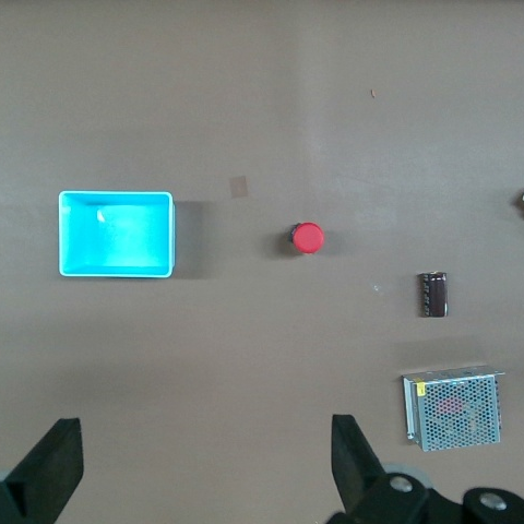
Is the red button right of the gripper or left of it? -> right
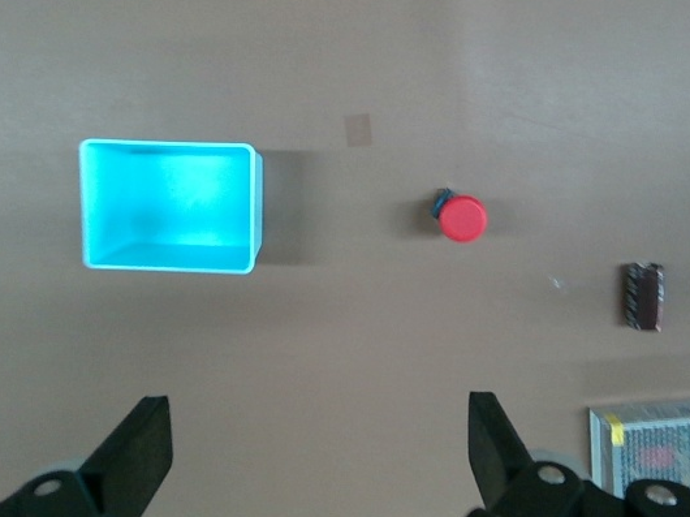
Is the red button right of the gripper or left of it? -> right
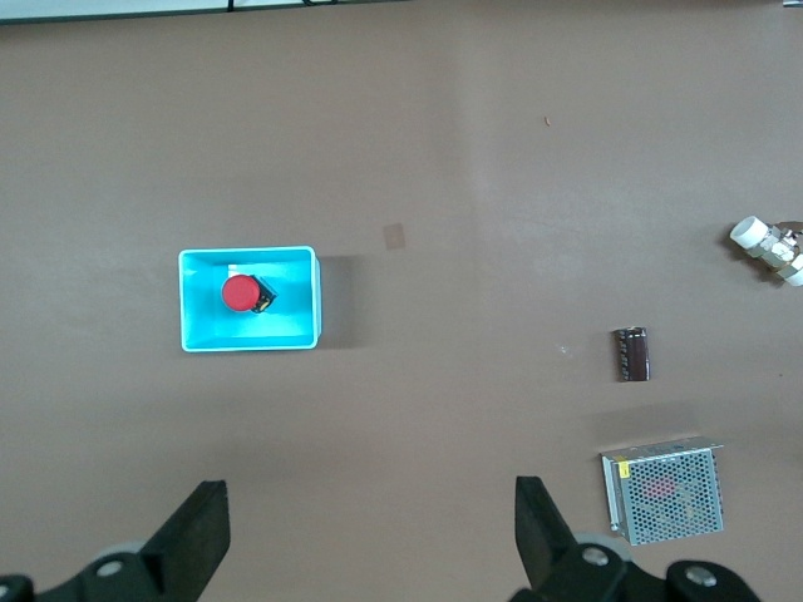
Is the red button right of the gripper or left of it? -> left
